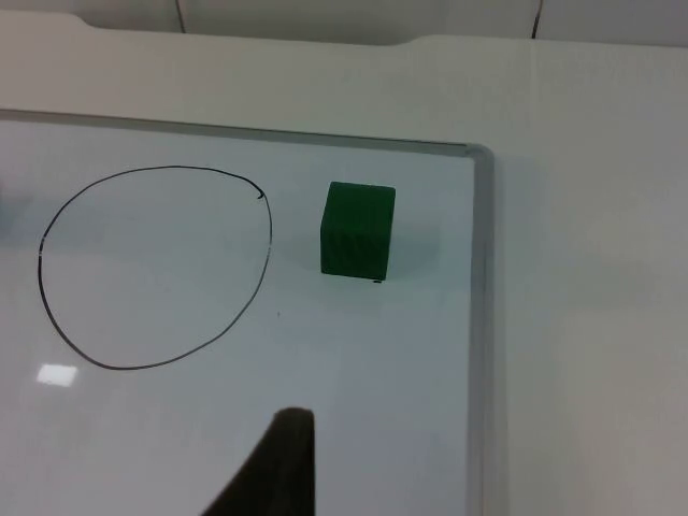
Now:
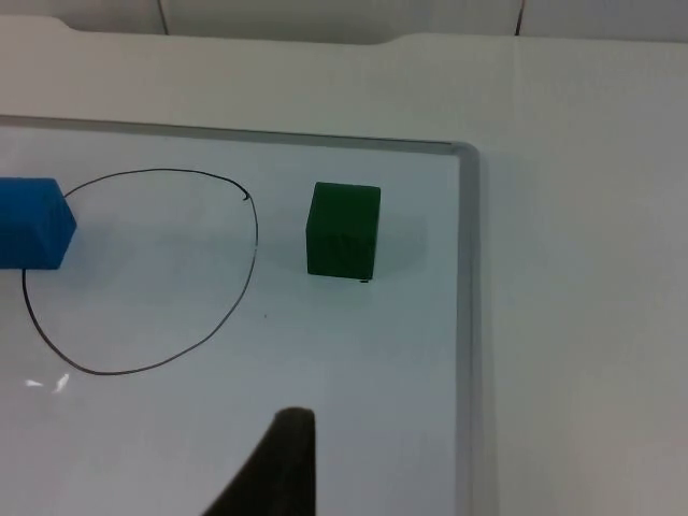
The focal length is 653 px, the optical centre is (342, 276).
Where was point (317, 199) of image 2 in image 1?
[332, 198]
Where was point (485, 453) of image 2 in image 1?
[497, 456]
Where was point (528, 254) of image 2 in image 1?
[542, 257]
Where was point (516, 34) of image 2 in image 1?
[532, 37]
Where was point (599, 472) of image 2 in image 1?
[612, 478]
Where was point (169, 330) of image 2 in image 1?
[181, 327]
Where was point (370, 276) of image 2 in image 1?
[383, 277]
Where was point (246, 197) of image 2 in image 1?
[261, 195]
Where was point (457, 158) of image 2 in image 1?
[472, 160]
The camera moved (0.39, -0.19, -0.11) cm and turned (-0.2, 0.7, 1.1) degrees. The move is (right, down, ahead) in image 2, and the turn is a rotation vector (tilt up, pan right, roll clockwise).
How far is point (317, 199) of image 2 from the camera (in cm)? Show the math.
In image 1: (332, 198)
Lens distortion: small
Without the rotation = (332, 198) rotated by (0.2, -0.7, -1.1) degrees = (322, 196)
Shift in x = 322 - 317 = 5 px, too small to triangulate
Depth: about 46.8 cm
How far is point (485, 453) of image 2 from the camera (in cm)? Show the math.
In image 1: (497, 456)
Lens distortion: small
Without the rotation = (497, 456) rotated by (0.2, -0.7, -1.1) degrees = (492, 450)
Shift in x = 492 - 485 = 7 px, too small to triangulate
Depth: about 39.7 cm
